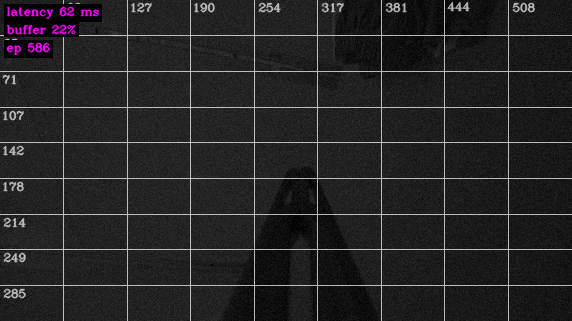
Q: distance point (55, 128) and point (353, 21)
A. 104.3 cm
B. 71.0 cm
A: A
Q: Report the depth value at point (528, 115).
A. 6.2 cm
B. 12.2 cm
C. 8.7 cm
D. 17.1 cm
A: B
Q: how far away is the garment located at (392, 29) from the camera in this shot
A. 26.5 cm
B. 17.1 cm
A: B
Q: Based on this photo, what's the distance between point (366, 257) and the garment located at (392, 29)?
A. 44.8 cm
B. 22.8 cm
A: B
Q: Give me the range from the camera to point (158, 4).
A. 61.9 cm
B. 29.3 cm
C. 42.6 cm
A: A
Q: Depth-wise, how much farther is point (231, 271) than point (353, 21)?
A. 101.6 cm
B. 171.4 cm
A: A
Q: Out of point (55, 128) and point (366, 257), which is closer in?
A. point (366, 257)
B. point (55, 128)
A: A
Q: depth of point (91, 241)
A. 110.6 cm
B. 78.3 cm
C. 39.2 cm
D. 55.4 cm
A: A
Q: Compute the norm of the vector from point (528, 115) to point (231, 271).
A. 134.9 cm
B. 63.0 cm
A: A
